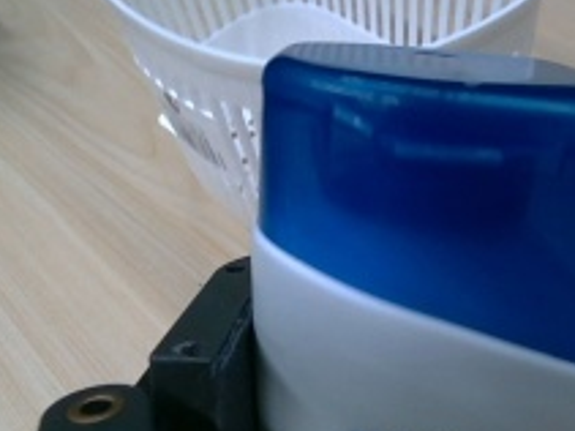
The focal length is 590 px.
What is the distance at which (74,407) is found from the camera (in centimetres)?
6.9

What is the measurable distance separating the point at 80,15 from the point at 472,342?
367mm

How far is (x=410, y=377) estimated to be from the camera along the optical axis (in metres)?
0.068

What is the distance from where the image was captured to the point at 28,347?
0.781 ft

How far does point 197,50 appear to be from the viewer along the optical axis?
6.55 inches

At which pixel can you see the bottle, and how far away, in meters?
(448, 334), 0.067 meters

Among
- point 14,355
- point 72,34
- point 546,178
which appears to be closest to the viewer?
point 546,178

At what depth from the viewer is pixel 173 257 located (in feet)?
0.831

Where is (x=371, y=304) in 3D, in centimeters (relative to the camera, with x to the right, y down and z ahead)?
(1.0, 1.0, 6.8)

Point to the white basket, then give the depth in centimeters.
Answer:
(352,6), 27.2 centimeters

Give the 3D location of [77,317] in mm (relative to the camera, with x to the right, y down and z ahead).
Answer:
(-80, 40, 243)

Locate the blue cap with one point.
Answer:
[456,181]

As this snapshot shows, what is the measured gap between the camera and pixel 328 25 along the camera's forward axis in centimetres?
28.1

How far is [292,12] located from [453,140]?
24.3 cm

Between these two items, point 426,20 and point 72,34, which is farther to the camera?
point 72,34

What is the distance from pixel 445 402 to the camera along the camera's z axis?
6.8 centimetres

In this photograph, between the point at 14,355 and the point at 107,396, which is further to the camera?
the point at 14,355

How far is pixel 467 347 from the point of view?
67 mm

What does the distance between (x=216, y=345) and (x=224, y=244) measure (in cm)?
18.0

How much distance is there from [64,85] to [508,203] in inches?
12.34
